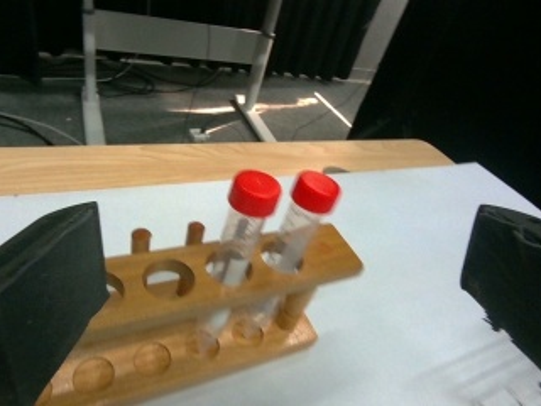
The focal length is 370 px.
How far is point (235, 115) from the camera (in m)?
1.792
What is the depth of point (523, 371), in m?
0.277
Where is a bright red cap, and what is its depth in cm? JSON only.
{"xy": [254, 193], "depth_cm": 14.7}
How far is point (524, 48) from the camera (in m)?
1.061
